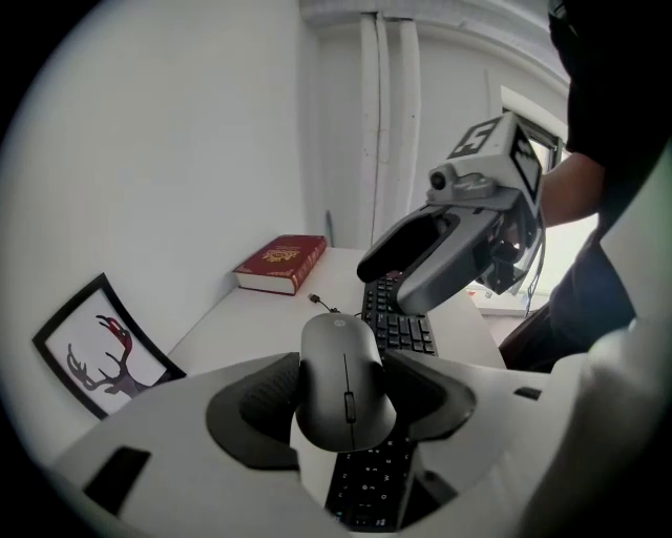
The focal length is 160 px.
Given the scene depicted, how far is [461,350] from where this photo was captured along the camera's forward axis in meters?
0.210

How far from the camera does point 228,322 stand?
0.914 feet

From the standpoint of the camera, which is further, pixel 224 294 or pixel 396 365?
pixel 224 294

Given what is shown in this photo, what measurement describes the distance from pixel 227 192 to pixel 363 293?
410 millimetres

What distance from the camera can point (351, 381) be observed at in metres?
0.096

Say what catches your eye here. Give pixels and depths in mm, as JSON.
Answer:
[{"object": "grey mouse", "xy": [344, 378], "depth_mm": 97}, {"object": "black keyboard", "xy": [400, 326], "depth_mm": 245}]

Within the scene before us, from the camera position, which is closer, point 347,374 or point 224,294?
point 347,374

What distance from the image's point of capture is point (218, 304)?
321 mm

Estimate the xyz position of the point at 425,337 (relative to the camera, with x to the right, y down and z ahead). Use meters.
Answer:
(0.140, 0.107, 0.224)

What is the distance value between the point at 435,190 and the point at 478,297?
1.563m

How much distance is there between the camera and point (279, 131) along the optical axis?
1.459 feet

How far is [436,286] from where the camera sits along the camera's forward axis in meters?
0.089

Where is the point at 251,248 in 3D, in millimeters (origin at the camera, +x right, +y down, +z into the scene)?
(-258, -68, 434)

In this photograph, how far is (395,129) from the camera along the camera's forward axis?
0.569m

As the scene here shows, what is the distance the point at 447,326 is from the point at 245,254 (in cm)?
52.0

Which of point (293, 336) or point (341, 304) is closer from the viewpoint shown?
point (293, 336)

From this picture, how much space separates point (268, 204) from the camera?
1.574ft

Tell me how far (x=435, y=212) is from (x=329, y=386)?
16.6 centimetres
